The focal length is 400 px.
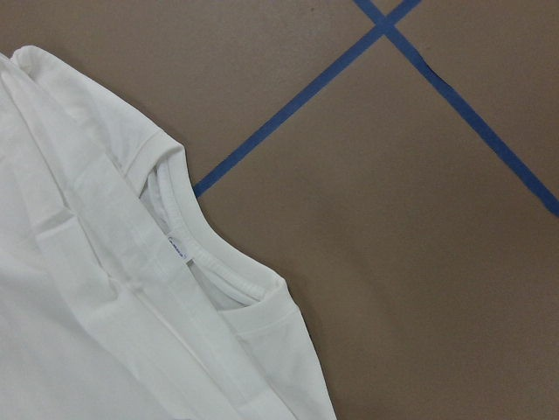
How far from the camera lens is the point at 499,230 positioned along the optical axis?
0.30 metres

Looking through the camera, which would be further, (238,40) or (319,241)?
(238,40)

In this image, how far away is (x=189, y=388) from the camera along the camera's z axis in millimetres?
338

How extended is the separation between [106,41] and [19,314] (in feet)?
0.87

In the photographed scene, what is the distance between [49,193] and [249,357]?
236 millimetres

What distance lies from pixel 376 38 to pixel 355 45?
1.8cm

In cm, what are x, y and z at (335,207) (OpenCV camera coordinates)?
(4.5, -0.1, 32.6)

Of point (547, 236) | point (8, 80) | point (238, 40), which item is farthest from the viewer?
point (8, 80)

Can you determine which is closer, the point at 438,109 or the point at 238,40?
the point at 438,109

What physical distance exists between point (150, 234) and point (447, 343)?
255mm

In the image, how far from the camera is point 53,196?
37.2 cm

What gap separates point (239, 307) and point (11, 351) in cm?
22.3

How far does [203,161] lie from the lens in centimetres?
34.8

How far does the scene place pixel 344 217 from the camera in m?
0.33

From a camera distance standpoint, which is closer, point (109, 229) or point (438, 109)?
point (438, 109)

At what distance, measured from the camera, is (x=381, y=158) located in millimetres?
322

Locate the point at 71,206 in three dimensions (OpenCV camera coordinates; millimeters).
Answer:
(-190, -2, 367)

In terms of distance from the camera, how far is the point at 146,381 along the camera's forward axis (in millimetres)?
345

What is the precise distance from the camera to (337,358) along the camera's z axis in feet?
1.05

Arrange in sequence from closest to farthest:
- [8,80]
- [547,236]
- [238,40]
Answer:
[547,236] → [238,40] → [8,80]

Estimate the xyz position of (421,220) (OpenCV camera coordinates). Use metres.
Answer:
(0.110, 0.010, 0.315)

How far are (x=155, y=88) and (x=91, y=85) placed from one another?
61 mm

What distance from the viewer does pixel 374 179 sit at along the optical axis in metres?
0.32
